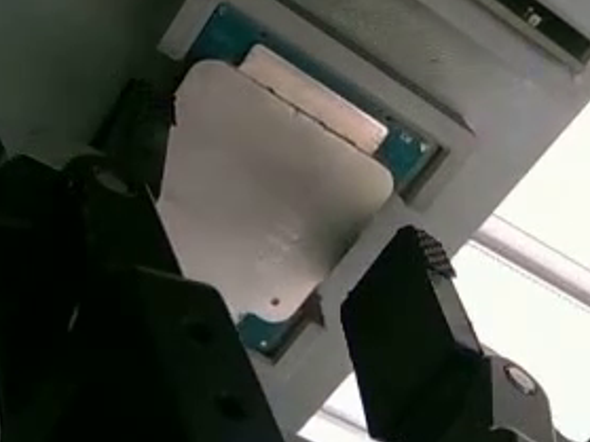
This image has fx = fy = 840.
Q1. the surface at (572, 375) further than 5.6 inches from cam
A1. Yes

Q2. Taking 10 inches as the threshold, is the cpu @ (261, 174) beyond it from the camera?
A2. No

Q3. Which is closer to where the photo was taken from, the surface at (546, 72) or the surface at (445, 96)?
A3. The surface at (546, 72)

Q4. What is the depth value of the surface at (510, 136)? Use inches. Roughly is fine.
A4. 7 inches

